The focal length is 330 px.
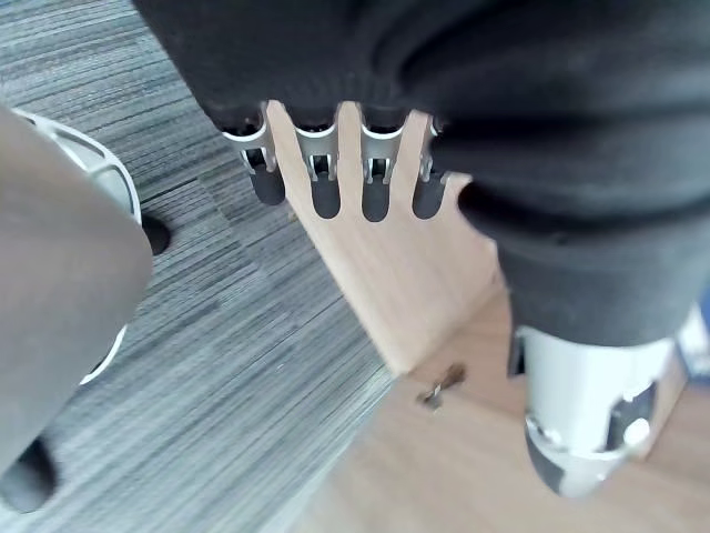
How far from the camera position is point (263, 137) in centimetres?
11.9

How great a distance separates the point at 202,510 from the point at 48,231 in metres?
0.585

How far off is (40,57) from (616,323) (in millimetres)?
703

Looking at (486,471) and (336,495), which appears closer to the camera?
(486,471)

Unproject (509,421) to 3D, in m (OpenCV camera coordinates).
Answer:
(0.196, 0.201, 0.460)

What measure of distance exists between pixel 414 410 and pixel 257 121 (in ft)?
1.868

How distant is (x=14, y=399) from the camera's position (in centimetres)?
14.0

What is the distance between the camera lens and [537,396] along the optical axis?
0.215 feet

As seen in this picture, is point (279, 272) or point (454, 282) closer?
point (279, 272)

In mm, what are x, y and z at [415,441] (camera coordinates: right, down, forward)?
(79, 265, 533)

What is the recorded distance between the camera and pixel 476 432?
1.567 feet

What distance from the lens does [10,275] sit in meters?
0.127

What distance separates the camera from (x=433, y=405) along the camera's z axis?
0.567m

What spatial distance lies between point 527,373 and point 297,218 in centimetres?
59.9

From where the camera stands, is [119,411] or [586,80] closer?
[586,80]

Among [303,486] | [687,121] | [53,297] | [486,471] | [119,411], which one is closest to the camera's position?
[687,121]

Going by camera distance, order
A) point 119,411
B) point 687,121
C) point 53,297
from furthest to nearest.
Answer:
point 119,411 > point 53,297 > point 687,121

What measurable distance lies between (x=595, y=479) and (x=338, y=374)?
628 mm

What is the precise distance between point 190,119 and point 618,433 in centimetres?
65.0

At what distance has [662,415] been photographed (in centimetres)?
35.9

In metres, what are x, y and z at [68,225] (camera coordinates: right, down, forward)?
(-0.138, -0.022, 0.155)

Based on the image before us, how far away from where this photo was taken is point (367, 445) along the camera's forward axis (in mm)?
590

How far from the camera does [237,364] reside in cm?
57.9
